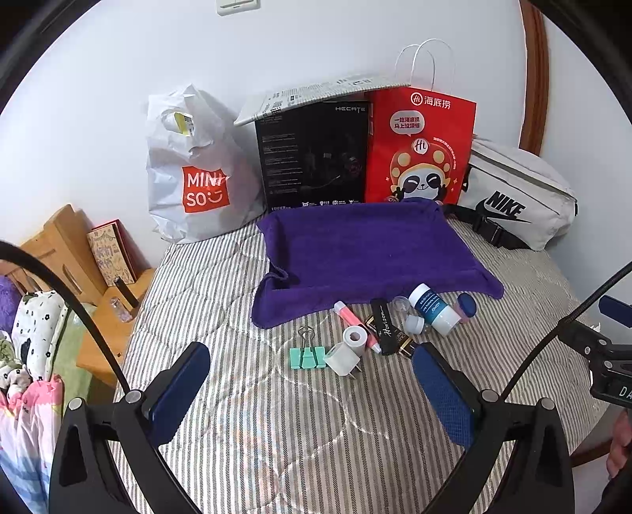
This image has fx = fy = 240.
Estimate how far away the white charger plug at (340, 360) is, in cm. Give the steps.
Actual span ≈ 3.1 cm
Endpoints: (332, 369), (352, 349)
Span in pixels = sqrt((352 - 332)^2 + (369 - 349)^2) = 28 px
Distance = focal length * actual span / span in pixels = 240 * 3.1 / 28 = 26.6 cm
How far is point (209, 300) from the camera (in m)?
0.353
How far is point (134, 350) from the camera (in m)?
0.284
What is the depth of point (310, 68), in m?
0.367
